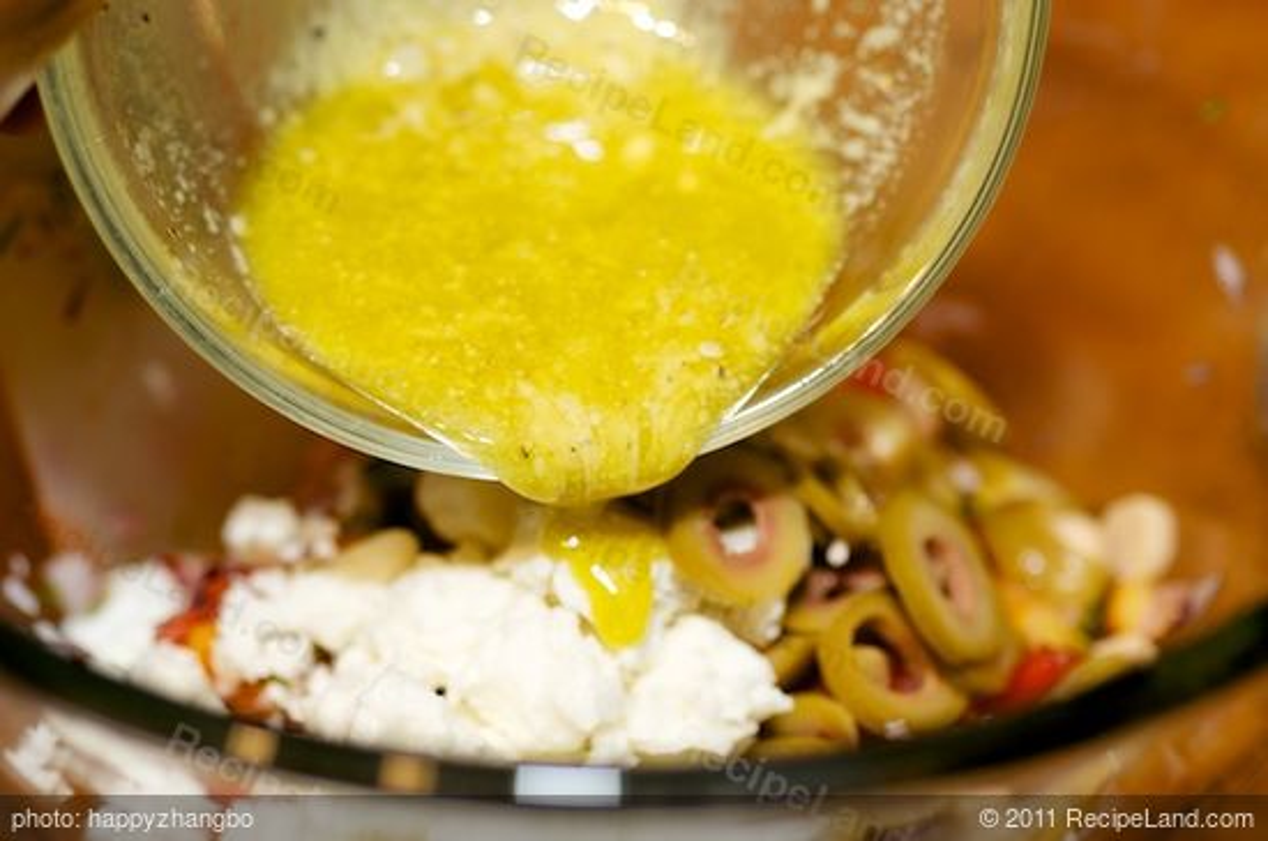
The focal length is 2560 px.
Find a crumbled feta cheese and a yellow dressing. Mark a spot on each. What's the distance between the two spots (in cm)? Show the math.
Crumbled feta cheese: pixel (471, 660), depth ≈ 28.5 cm
Yellow dressing: pixel (545, 259), depth ≈ 29.1 cm
Difference in the image plane ≈ 4.6 cm
Depth difference = 29.1 - 28.5 = 0.6 cm
Straight-line distance = √(difference in the image plane² + depth difference²) = √(4.6² + 0.6²) = 4.6 cm
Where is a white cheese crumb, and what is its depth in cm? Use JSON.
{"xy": [702, 692], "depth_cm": 28.5}
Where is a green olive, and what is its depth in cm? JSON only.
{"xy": [941, 579], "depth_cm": 30.8}
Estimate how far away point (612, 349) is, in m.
0.283
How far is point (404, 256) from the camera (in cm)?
29.1
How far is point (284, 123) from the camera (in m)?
0.301
